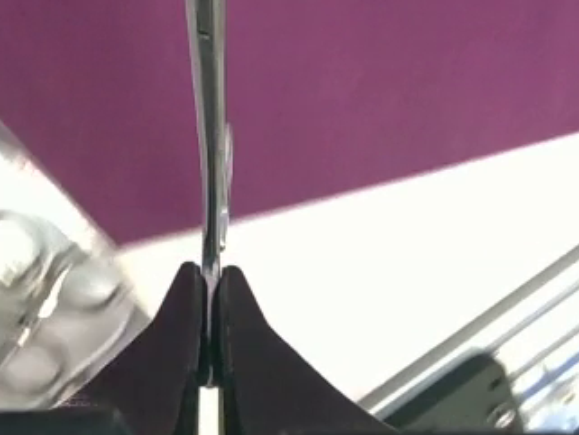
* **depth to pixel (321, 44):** 24 centimetres
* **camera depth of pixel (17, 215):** 22 centimetres
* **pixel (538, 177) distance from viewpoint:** 33 centimetres
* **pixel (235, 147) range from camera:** 25 centimetres
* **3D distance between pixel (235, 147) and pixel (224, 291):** 13 centimetres
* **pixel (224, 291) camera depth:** 13 centimetres
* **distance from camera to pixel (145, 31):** 21 centimetres
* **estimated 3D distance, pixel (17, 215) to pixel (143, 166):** 4 centimetres
